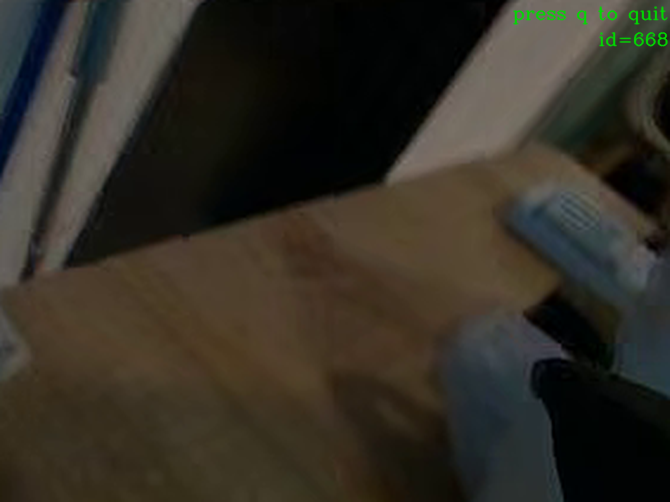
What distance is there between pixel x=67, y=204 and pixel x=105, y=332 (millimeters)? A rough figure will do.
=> Around 636 mm.
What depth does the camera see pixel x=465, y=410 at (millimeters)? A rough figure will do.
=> Around 304 mm.
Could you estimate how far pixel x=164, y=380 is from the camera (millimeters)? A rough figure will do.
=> Around 261 mm.
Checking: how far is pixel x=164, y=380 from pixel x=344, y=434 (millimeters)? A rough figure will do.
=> Around 60 mm.
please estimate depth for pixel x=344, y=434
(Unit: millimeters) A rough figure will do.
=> Around 290 mm.
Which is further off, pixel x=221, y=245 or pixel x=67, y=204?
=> Pixel x=67, y=204.
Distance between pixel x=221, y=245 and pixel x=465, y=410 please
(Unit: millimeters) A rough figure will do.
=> Around 98 mm.
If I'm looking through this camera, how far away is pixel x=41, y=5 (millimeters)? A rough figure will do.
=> Around 719 mm.
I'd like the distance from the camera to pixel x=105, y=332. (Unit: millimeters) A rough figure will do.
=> Around 264 mm.
